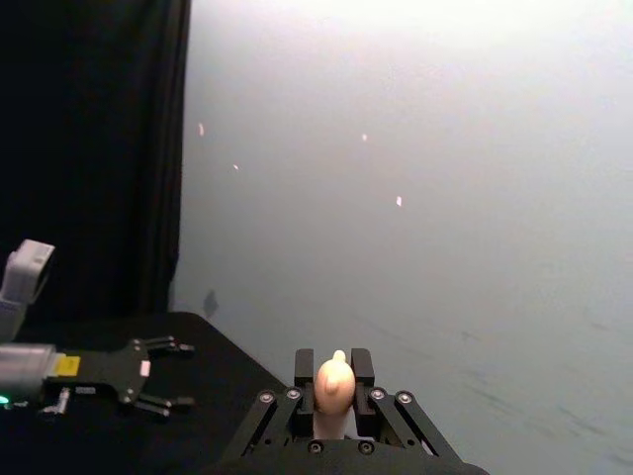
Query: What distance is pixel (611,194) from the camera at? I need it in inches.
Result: approximately 13.9 in
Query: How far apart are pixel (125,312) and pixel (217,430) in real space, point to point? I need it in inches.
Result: approximately 23.9 in
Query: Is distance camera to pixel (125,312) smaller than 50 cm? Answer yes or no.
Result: no
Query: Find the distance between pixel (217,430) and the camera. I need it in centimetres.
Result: approximately 55.3 cm
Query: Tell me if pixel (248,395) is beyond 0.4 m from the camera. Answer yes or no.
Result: yes
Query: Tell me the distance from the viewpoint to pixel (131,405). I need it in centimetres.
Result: approximately 39.9 cm
